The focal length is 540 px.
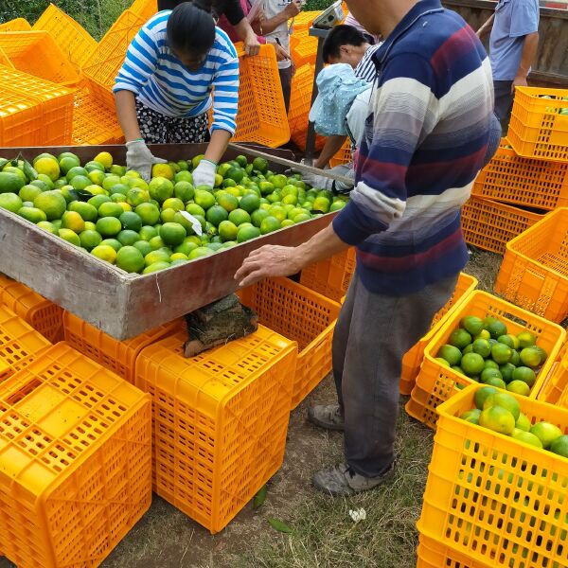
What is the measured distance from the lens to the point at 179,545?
105 inches

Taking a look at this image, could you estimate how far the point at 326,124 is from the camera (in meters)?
4.79

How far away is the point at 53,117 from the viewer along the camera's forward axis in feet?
13.4

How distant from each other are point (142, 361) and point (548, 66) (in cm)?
925

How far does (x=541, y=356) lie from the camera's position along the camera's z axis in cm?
369

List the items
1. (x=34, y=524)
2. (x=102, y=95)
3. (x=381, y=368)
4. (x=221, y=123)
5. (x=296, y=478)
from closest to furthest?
1. (x=34, y=524)
2. (x=381, y=368)
3. (x=296, y=478)
4. (x=221, y=123)
5. (x=102, y=95)

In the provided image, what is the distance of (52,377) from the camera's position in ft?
7.92

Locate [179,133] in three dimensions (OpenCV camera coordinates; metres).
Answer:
(-0.86, -1.24, 4.41)

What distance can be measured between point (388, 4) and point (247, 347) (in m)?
1.63

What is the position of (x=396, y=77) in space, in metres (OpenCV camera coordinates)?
(0.38, -0.70, 1.82)

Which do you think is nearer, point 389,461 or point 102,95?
point 389,461

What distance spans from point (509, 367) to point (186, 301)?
2339 mm

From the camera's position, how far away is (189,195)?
3283mm

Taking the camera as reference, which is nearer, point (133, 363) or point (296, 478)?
point (133, 363)

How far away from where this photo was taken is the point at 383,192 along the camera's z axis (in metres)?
1.90

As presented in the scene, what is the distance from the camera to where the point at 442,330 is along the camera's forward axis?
3678 mm

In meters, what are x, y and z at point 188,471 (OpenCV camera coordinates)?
(-0.47, 0.92, 2.63)

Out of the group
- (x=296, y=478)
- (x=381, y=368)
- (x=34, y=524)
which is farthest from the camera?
(x=296, y=478)

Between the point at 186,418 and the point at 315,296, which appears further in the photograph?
the point at 315,296

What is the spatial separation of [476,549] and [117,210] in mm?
2292

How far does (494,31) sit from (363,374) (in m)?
5.36

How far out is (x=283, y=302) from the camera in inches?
150

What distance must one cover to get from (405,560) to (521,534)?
2.87 ft
